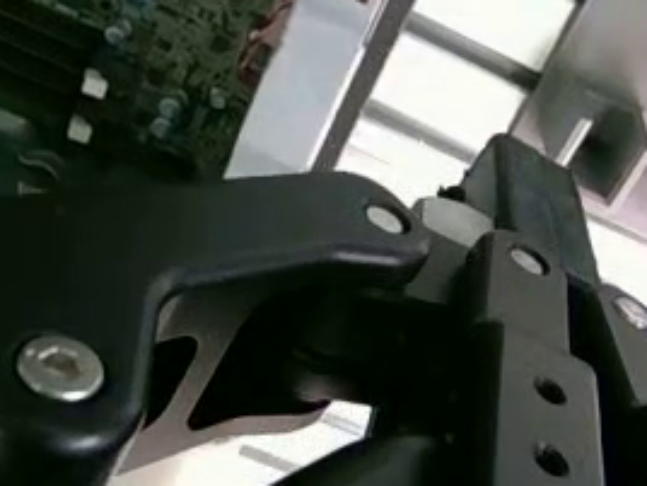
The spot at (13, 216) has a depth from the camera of 0.090 metres.
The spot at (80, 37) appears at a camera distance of 0.366 metres.
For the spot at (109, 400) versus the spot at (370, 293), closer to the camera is the spot at (109, 400).
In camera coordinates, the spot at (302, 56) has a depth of 0.200 metres.
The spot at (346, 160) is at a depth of 0.404 metres.
